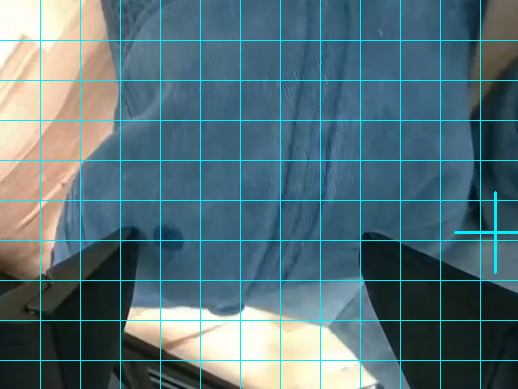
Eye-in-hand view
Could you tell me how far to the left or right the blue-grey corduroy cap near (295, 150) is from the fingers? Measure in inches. right: 0.3 in
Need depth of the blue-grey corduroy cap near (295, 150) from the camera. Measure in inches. approximately 3.9 in
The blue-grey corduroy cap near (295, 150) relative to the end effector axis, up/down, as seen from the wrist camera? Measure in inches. up: 1.2 in
